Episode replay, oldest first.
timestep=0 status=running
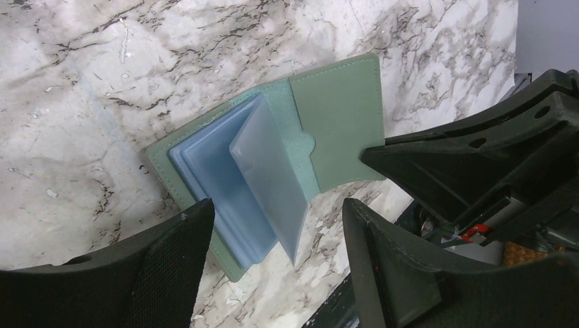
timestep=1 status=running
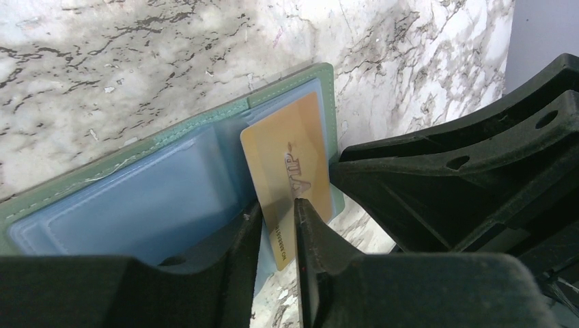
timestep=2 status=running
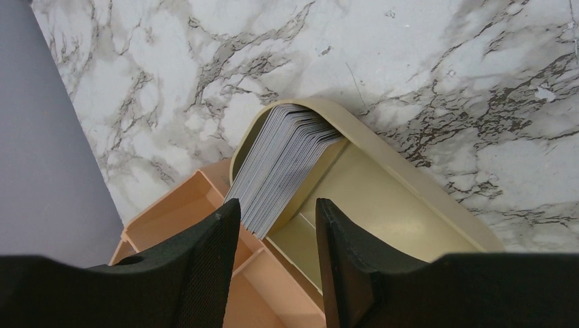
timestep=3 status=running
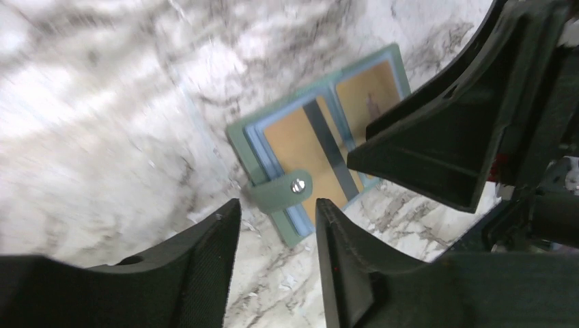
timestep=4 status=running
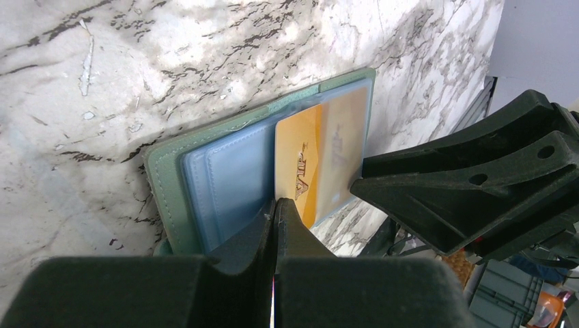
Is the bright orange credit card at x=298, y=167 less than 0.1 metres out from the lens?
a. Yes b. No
b.
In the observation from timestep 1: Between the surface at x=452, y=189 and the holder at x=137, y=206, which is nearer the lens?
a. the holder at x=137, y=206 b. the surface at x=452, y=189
a.
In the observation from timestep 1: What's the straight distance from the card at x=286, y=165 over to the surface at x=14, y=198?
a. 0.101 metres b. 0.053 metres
a.
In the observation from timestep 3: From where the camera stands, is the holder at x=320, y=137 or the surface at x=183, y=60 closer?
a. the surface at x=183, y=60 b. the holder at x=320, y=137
a.
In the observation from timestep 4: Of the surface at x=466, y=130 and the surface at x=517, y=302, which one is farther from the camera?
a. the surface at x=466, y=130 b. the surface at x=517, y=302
b.
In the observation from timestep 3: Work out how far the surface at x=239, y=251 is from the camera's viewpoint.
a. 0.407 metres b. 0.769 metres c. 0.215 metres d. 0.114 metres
c.
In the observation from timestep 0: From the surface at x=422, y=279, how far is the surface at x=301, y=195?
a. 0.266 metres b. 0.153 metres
b.
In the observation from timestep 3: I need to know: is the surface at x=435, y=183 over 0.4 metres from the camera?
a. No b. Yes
a.
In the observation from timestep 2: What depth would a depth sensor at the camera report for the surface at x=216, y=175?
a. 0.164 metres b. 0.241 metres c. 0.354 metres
b.
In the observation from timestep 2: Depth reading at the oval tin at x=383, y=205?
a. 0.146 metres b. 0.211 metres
b.
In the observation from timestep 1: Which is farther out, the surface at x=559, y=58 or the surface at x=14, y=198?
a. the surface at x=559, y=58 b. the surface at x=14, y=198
a.
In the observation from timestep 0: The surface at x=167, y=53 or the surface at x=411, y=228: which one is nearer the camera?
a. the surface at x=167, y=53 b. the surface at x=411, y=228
a.
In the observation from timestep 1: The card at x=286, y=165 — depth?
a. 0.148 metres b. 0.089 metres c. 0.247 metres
a.
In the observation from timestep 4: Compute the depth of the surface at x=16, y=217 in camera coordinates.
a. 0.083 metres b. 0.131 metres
a.
